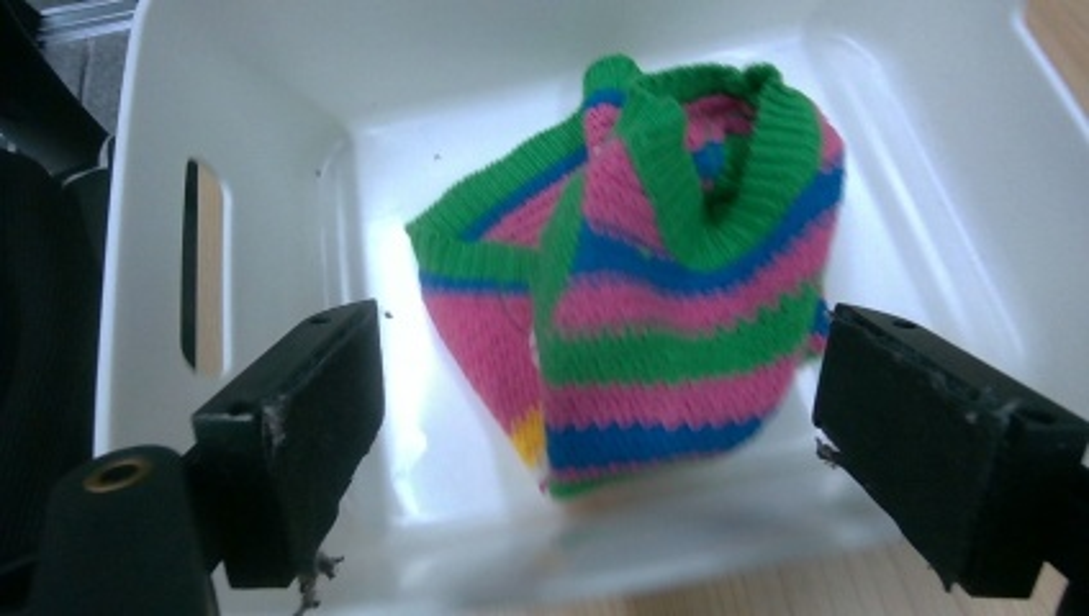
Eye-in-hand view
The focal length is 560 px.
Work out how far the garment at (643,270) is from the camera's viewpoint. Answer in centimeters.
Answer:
15.5
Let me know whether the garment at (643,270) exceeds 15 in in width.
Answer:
no
